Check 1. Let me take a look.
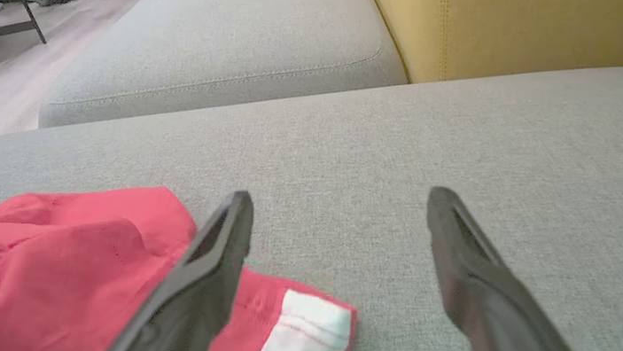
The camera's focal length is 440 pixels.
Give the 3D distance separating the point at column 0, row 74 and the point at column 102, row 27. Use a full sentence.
The distance separating the point at column 0, row 74 and the point at column 102, row 27 is roughly 0.565 m.

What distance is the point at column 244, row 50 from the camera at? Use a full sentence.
Along the camera's viewing axis, the point at column 244, row 50 is 0.646 m out.

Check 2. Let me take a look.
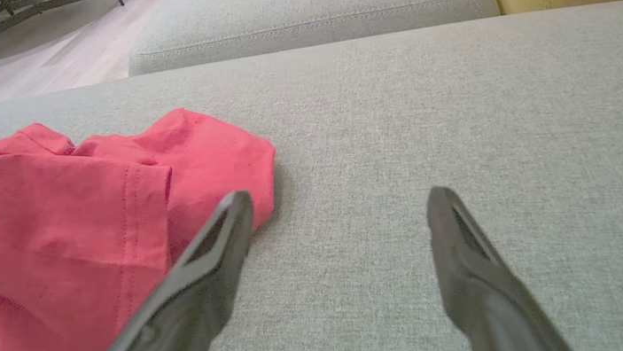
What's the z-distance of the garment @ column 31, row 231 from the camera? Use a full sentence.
The distance between the camera and the garment @ column 31, row 231 comes out to 0.185 m.

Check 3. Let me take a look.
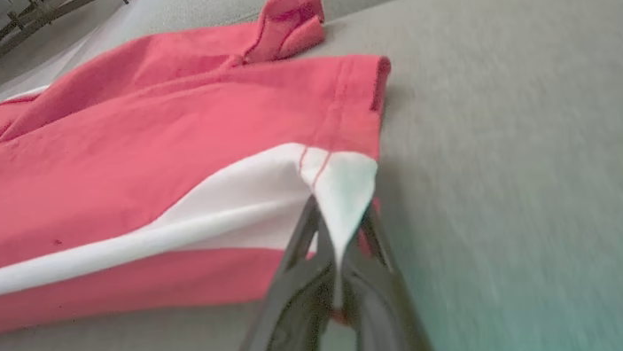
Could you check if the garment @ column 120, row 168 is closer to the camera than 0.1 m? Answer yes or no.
No

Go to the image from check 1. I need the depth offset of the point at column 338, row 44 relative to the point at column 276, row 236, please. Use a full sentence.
Behind the point at column 276, row 236, at a greater camera distance, sits the point at column 338, row 44, by 0.368 m.

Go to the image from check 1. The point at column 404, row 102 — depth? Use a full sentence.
The range from the camera to the point at column 404, row 102 is 0.404 m.

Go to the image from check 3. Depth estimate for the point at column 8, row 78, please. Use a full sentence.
The point at column 8, row 78 appears at a camera distance of 2.048 m.

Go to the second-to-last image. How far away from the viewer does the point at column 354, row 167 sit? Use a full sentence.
In camera coordinates, the point at column 354, row 167 has a depth of 0.258 m.

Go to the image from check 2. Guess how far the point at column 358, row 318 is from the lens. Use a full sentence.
Relative to the camera, the point at column 358, row 318 sits at a depth of 0.191 m.

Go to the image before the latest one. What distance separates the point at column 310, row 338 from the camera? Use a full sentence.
Relative to the camera, the point at column 310, row 338 sits at a depth of 0.191 m.

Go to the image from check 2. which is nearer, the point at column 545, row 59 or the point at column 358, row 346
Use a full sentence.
Out of the point at column 545, row 59 and the point at column 358, row 346, closest to the camera is the point at column 358, row 346.

